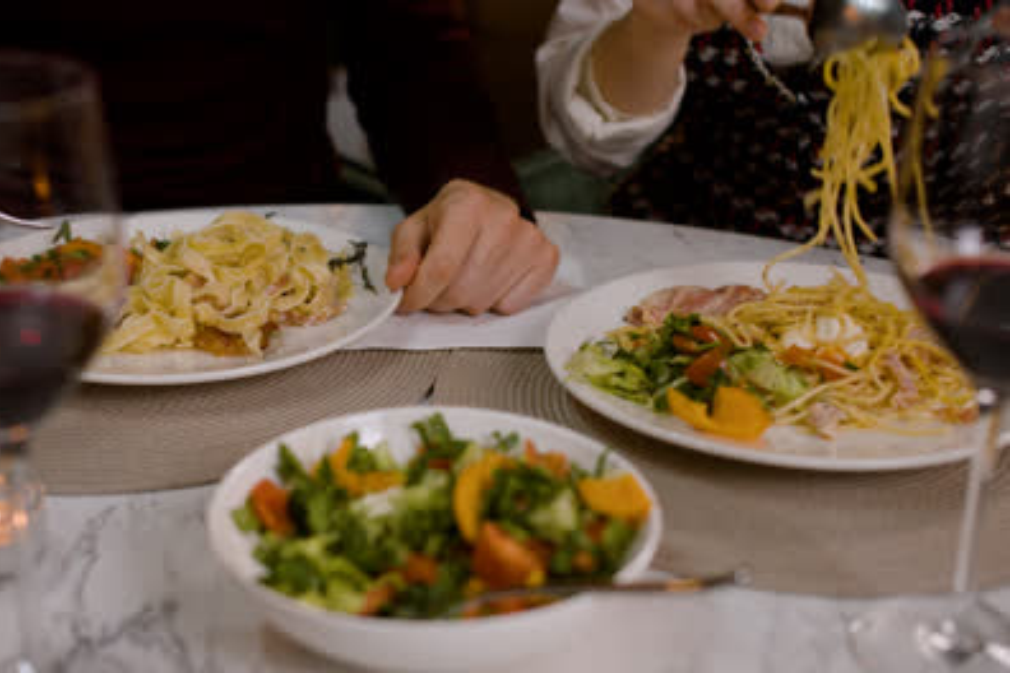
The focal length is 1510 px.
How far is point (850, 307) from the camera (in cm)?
90.9
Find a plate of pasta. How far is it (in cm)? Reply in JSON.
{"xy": [210, 291], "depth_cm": 92.5}
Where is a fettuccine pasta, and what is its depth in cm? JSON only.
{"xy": [228, 289], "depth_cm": 93.3}
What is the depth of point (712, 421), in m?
0.784
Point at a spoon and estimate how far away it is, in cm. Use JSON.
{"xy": [608, 590], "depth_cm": 63.0}
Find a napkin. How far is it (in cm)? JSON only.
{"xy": [470, 327], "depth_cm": 95.6}
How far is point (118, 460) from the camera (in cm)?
80.2
